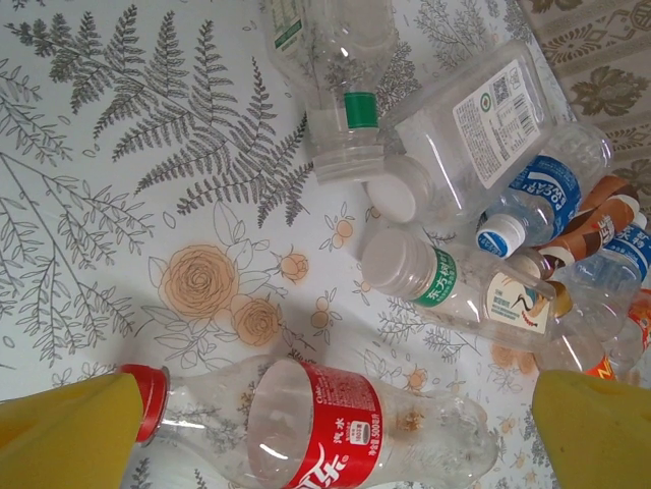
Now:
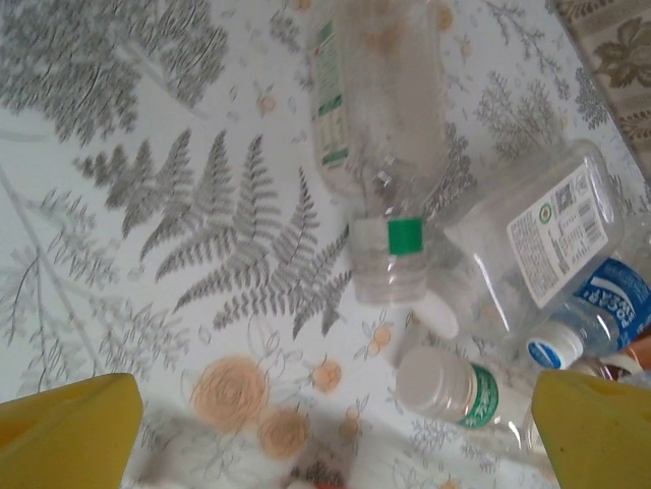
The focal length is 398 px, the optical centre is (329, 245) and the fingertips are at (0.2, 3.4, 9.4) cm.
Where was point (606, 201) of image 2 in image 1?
[536, 100]
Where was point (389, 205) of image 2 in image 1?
[344, 80]
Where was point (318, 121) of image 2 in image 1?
[269, 5]
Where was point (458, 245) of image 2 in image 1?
[410, 127]
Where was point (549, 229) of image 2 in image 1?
[490, 119]
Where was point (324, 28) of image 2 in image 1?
out of view
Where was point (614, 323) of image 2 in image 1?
[550, 208]
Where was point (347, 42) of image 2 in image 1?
out of view
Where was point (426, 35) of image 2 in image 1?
out of view
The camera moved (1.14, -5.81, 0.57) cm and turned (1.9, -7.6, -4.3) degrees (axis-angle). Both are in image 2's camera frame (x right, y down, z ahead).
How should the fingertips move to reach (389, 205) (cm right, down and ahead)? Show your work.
Match in image 1: (344, 80)
Lens distortion: small
Without the rotation = (344, 80) rotated by (-1.9, 7.6, 4.3) degrees = (409, 96)
Disparity in y = 96 - 205 = -109 px
Pixels from centre = 96 - 245 = -149 px
Depth = (focal length * move down - pixels from centre * move ahead) / disparity = (398 * (-5.81) - (-149) * 0.57) / (-109) = (-2312.38 - (-84.93)) / (-109) = -2227.45 / (-109) = 20.4 cm
Right of the camera = (x - centre x) * depth / focal length = (389 - 329) * 20.4 / 398 = 3.1 cm
Down from the camera = (y - centre y) * depth / focal length = (205 - 245) * 20.4 / 398 = -2.1 cm
Offset = (right, down, depth) - fingertips = (3.1, -2.1, 20.4) - (0.2, 3.4, 9.4) = (2.9, -5.5, 11.0) cm
Between the fingers? no
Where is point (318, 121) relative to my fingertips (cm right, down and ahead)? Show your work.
Match in image 1: (269, 5)
Lens distortion: small
Without the rotation = (269, 5) rotated by (-1.9, 7.6, 4.3) degrees = (340, 23)
Disparity in y = 23 - 121 = -98 px
Pixels from centre = 23 - 245 = -222 px
Depth = (focal length * move down - pixels from centre * move ahead) / disparity = (398 * (-5.81) - (-222) * 0.57) / (-98) = (-2312.38 - (-126.54)) / (-98) = -2185.84 / (-98) = 22.3 cm
Right of the camera = (x - centre x) * depth / focal length = (318 - 329) * 22.3 / 398 = -0.6 cm
Down from the camera = (y - centre y) * depth / focal length = (121 - 245) * 22.3 / 398 = -6.9 cm
Offset = (right, down, depth) - fingertips = (-0.6, -6.9, 22.3) - (0.2, 3.4, 9.4) = (-0.8, -10.3, 12.9) cm
Between the fingers? no
